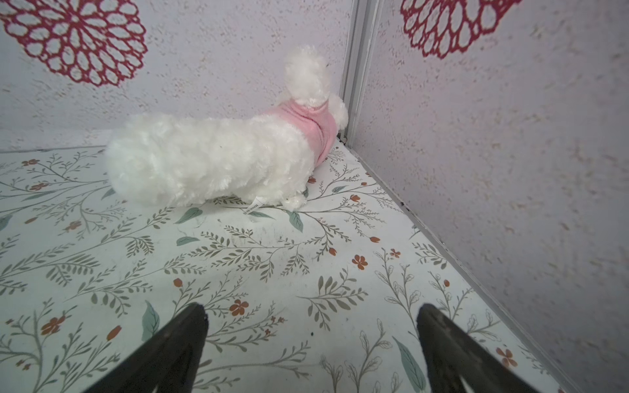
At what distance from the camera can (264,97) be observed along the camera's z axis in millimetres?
472

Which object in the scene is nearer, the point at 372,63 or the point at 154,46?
the point at 154,46

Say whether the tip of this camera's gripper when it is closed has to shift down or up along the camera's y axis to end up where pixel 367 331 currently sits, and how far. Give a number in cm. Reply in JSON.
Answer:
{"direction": "down", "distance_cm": 6.1}

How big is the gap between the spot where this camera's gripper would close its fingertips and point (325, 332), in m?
0.108

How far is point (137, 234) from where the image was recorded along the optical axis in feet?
0.799

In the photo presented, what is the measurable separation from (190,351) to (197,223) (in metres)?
0.200

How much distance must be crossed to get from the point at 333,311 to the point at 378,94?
1.277 feet

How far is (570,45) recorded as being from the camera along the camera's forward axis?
19.3cm

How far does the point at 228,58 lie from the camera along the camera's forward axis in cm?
41.3

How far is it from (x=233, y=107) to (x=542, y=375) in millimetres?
546

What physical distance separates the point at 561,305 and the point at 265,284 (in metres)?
0.294

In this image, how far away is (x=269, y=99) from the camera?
0.476 m

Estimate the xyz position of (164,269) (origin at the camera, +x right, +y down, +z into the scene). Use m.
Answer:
(-0.144, 0.070, 0.215)

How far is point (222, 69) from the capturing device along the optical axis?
0.418 m

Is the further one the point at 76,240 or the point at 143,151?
the point at 76,240

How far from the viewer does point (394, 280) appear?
0.228 meters

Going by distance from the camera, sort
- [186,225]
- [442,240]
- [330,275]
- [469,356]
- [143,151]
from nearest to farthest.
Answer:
[469,356] → [143,151] → [330,275] → [186,225] → [442,240]

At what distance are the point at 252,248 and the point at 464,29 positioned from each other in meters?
0.359

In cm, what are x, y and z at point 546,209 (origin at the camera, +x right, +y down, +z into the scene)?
(23.7, 1.6, 22.1)

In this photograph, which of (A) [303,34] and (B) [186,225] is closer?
(B) [186,225]

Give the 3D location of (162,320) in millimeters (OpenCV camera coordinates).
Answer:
(-123, 98, 181)

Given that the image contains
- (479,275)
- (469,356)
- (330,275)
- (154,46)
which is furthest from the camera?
(154,46)

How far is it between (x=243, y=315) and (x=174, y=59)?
1.368 ft

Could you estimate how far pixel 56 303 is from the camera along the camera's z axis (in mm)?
184

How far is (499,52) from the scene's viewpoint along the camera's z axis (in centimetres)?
24.3

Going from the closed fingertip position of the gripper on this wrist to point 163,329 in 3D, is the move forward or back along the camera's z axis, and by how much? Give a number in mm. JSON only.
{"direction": "back", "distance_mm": 18}

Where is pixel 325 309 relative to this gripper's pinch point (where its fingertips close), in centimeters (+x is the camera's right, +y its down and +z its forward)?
(1.2, 4.8, 10.4)
